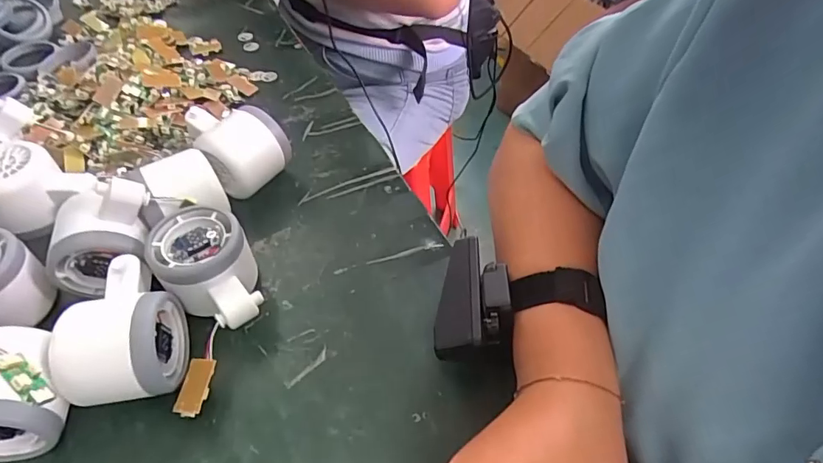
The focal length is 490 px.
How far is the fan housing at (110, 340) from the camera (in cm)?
29.2
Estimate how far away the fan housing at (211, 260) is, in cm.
32.2
